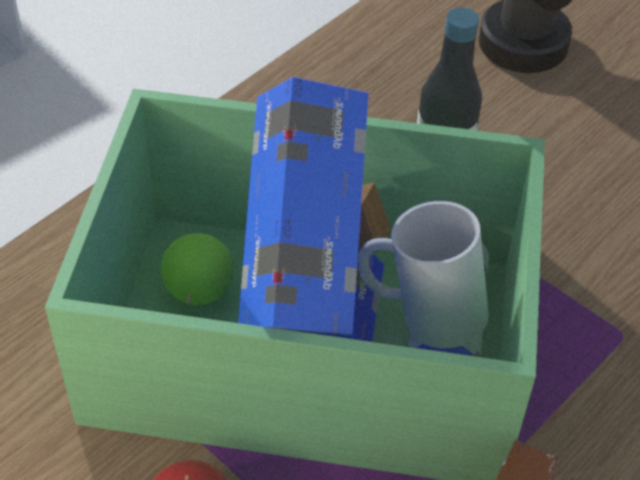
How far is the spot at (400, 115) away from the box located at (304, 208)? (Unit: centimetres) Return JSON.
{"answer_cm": 44.1}
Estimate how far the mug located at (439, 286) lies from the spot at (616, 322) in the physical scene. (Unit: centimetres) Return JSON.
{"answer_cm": 25.9}
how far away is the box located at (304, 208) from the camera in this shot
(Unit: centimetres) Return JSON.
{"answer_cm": 88.4}
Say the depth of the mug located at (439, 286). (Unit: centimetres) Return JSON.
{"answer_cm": 93.6}
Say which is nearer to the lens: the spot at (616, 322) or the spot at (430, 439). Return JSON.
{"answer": "spot at (430, 439)"}
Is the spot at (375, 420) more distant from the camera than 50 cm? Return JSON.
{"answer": true}
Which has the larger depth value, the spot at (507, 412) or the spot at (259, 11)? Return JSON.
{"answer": "spot at (259, 11)"}
